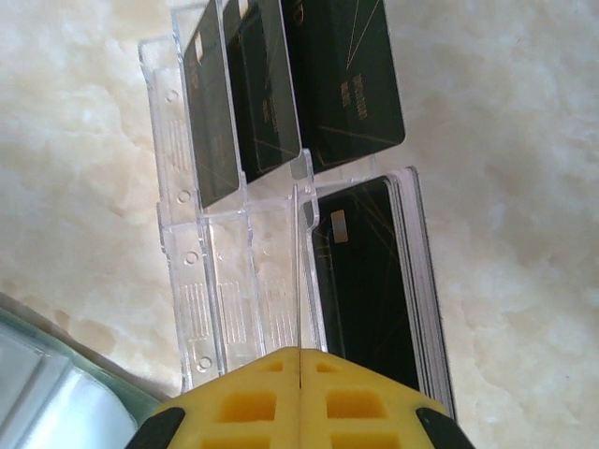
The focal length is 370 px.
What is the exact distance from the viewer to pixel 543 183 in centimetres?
22.6

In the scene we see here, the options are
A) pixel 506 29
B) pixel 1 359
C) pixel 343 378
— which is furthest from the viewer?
pixel 506 29

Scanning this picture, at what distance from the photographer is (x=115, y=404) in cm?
20.9

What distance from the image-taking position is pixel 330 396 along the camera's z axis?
0.230 feet

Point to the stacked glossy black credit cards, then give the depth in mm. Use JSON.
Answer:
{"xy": [374, 290], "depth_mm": 114}

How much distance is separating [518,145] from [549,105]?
3.3 centimetres

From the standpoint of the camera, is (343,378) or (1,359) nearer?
(343,378)

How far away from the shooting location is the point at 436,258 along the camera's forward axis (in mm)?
221

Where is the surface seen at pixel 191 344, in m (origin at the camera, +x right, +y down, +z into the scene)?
(-0.063, 0.068, 0.214)

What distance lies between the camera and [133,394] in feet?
0.688

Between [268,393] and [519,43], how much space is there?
0.860ft

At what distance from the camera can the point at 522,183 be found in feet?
0.739

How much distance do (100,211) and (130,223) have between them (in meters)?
0.019

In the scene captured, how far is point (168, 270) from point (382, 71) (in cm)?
16.3

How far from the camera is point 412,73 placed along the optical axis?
22.7 cm

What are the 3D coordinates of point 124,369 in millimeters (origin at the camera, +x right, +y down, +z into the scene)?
(-101, 82, 212)

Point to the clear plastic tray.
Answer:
(187, 281)

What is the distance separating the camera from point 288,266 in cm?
21.8

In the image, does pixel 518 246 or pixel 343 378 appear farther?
pixel 518 246
